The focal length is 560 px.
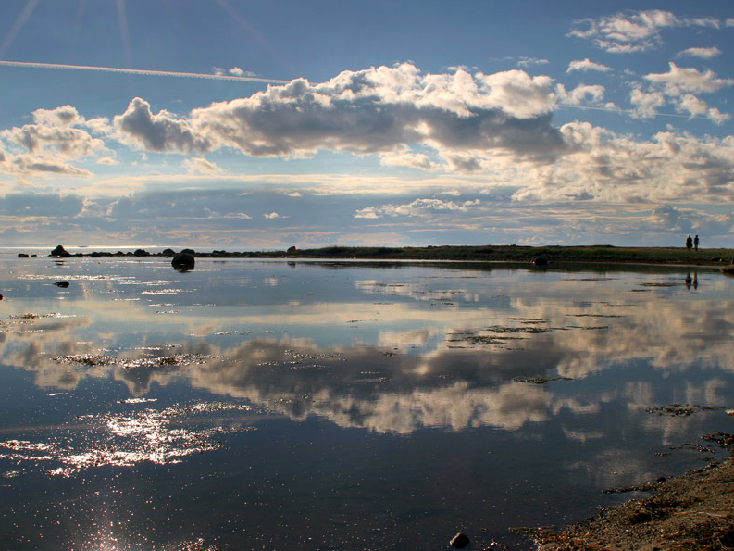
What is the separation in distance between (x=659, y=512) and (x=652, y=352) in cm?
1219

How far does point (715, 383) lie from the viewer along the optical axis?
14.2 m

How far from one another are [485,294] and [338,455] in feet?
99.7

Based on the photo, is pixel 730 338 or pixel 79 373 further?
pixel 730 338

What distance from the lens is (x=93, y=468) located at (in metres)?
8.77

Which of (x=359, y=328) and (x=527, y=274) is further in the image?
(x=527, y=274)

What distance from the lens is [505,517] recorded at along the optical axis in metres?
7.35

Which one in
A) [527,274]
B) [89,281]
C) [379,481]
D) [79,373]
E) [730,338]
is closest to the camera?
[379,481]

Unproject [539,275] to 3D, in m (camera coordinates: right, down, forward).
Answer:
(19.43, 0.01, 63.65)

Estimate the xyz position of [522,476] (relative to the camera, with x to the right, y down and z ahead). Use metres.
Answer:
(2.34, 3.03, 8.49)

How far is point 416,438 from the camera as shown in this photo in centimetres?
1007

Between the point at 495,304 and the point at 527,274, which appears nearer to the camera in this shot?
the point at 495,304

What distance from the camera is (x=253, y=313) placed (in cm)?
2745

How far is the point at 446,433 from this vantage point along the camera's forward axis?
10294mm

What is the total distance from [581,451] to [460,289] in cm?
3371

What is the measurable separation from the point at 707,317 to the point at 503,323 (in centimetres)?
1022

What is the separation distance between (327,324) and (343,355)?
21.8 ft

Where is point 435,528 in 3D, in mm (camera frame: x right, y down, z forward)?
(859, 3178, 7045)

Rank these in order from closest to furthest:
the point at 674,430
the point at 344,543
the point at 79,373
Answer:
the point at 344,543 → the point at 674,430 → the point at 79,373

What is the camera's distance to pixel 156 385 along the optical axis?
13519mm

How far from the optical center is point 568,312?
2848 centimetres

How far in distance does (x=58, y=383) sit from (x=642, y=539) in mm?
12972

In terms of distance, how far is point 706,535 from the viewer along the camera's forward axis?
6206 mm
